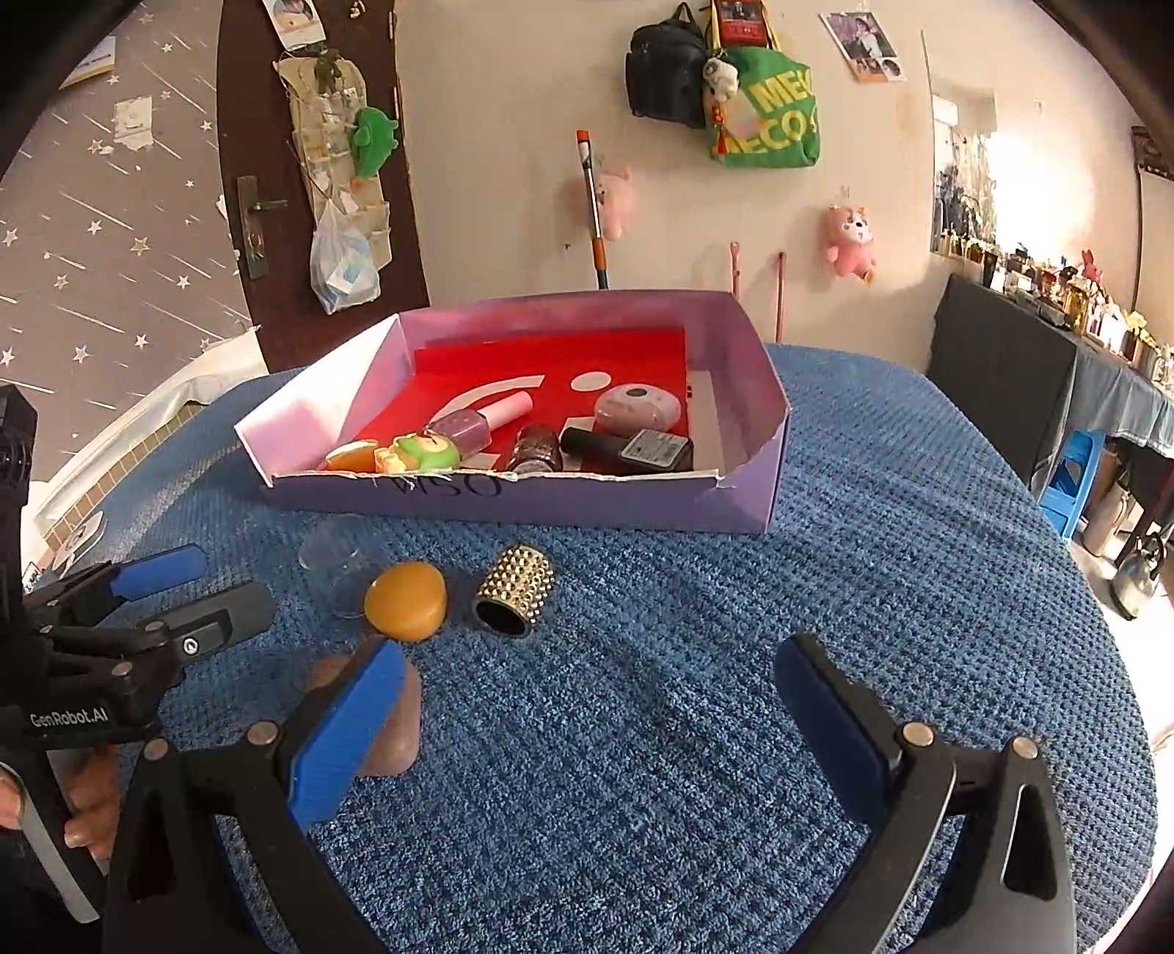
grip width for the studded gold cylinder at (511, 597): 2.5 centimetres
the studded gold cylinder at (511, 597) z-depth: 16.3 centimetres
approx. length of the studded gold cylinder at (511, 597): 3.8 centimetres
